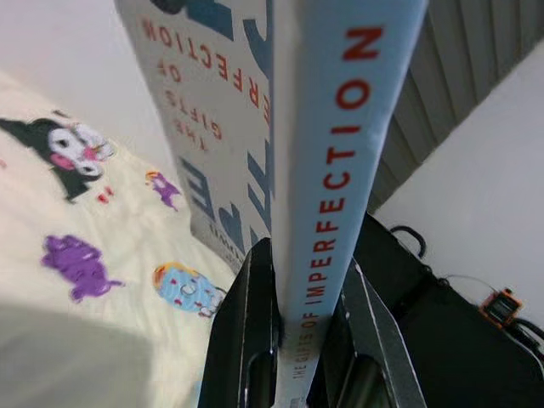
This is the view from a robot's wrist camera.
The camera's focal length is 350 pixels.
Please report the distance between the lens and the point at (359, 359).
0.064 meters

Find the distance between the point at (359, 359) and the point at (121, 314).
0.489 meters

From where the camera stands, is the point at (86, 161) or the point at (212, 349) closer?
The point at (212, 349)

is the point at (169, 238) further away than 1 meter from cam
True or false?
False

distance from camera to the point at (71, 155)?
0.701 meters

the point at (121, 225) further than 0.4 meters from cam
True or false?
True

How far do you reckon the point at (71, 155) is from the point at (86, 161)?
0.033 meters

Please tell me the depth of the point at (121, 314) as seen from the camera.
0.477 meters

